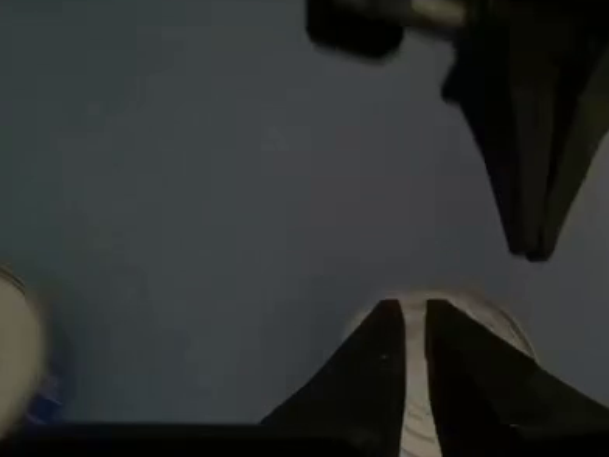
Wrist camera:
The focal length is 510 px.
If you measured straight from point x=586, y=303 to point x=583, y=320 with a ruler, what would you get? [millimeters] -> About 12 mm apart.
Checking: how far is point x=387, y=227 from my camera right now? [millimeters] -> It's 281 mm away.
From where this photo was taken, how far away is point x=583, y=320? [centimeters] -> Close to 25.6 cm.
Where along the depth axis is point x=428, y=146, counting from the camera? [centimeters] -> 32.0 cm or so.
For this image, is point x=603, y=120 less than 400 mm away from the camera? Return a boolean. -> True
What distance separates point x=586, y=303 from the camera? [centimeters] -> Close to 26.2 cm.
